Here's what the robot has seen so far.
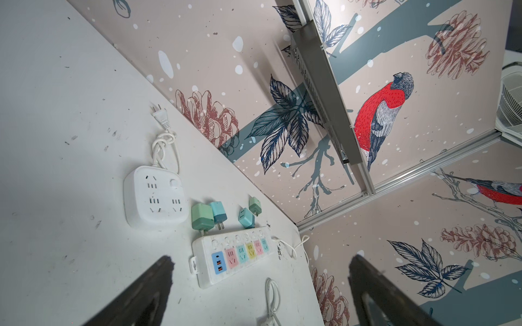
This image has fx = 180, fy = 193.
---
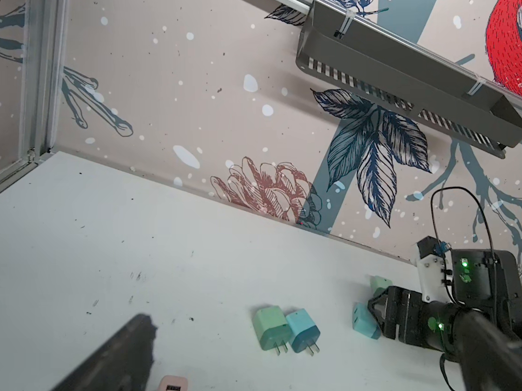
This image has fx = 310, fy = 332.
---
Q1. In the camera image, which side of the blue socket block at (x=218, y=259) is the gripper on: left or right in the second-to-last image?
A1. right

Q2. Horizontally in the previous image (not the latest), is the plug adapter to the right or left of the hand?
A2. left

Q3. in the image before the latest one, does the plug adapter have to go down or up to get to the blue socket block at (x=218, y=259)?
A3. down

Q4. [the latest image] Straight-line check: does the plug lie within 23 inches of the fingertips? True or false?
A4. True.

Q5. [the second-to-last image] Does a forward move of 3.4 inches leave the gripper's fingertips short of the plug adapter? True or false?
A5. True.

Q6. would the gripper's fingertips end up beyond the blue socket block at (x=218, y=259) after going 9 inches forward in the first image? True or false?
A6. True.

